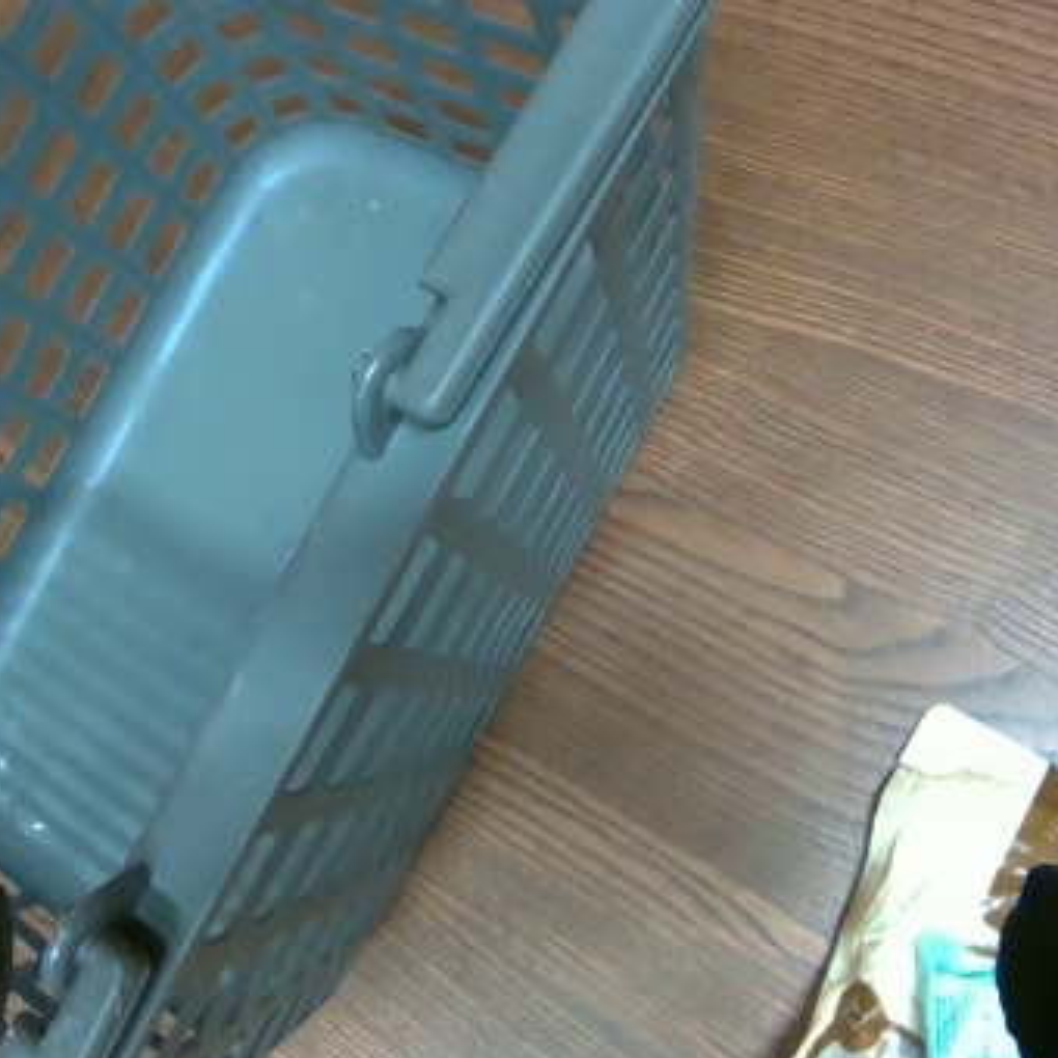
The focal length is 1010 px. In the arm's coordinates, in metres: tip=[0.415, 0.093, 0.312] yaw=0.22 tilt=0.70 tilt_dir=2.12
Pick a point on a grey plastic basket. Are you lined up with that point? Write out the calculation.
Grey plastic basket: at (26, 574)
Going straight down, the gripper lands at: (682, 807)
Error right in the picture ≈ -0.293 m
Error up in the picture ≈ 0.100 m
Picture right, in the arm's axes = (cos(yaw), sin(yaw)) = (cos(0.22), sin(0.22)) = (0.976, 0.218)
Picture up, in the arm's axes = (-sin(yaw), cos(yaw)) = (-0.218, 0.976)
Move = error right × picture right + error up × picture up = -0.293 × (0.976, 0.218) + 0.100 × (-0.218, 0.976) = (-0.308, 0.034) m
Goal = tip + move = (0.415, 0.093) + (-0.308, 0.034) = (0.107, 0.127) m
Length of the move = √((-0.308)² + 0.034²) = 0.310 m
Lined up (within 0.02 m)? 0.310 ≥ 0.02, so no
